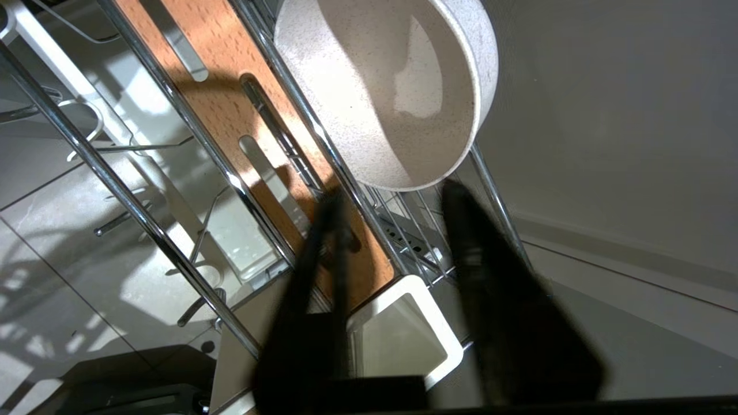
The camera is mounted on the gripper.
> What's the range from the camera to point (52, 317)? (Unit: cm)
65.6 centimeters
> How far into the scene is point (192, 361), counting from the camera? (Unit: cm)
72.2 centimeters
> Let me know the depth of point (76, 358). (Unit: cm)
67.2 centimeters
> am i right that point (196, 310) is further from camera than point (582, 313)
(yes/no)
yes
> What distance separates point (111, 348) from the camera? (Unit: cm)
68.5 centimeters
